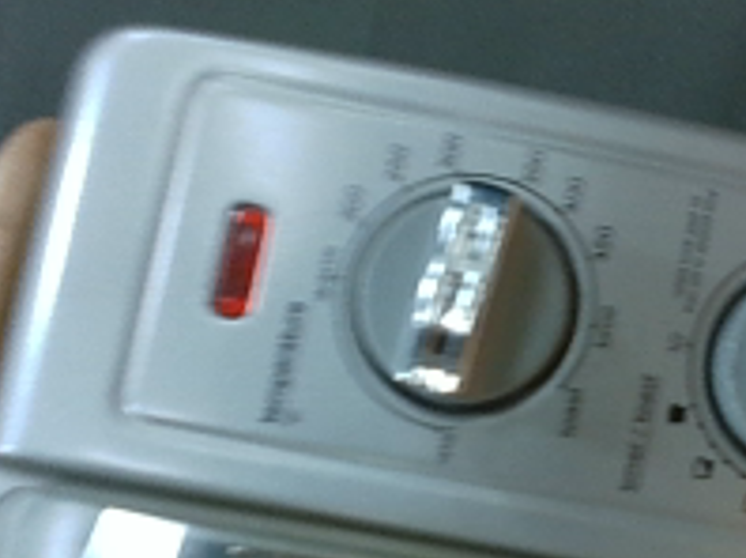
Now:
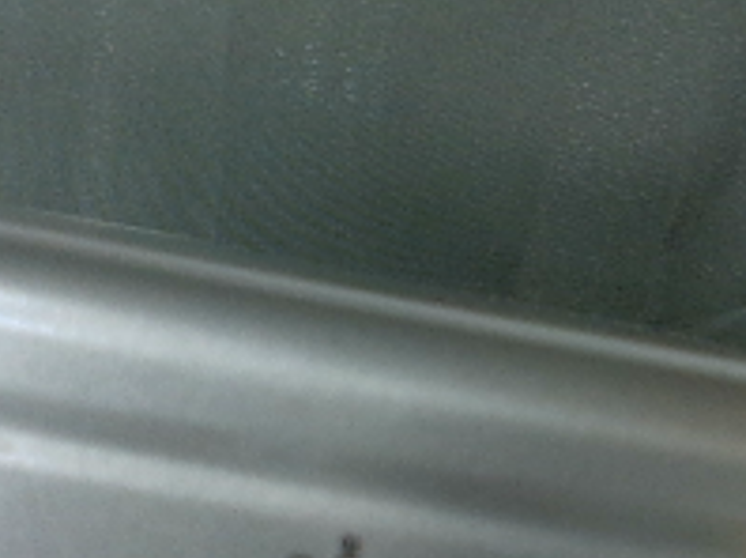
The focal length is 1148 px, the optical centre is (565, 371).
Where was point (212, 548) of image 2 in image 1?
[667, 192]
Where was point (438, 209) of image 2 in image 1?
hidden
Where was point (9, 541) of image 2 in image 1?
[601, 188]
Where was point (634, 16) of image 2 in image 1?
[640, 101]
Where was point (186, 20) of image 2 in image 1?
hidden
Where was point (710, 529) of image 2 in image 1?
out of view
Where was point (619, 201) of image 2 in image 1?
hidden
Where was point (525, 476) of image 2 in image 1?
out of view
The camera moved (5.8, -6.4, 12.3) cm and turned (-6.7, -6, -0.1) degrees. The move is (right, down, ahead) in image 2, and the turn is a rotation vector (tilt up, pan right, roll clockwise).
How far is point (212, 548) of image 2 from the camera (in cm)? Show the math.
Same point in image 1: (667, 192)
Lens distortion: small
Corrected for the turn = (667, 192) rotated by (6.7, 6, 0.1) degrees = (795, 48)
Parallax in x = 795 - 212 = 583 px
Pixels from centre = 795 - 565 = 230 px
Depth = (focal length · move right - pixels from centre · move ahead) / parallax = (1148 · 5.8 - 230 · 12.3) / 583 = (6658.4 - 2829) / 583 = 3829.4 / 583 = 6.6 cm
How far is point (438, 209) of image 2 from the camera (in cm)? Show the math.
Same point in image 1: hidden, so can't triangulate
Depth by eye ≈ 33.8 cm
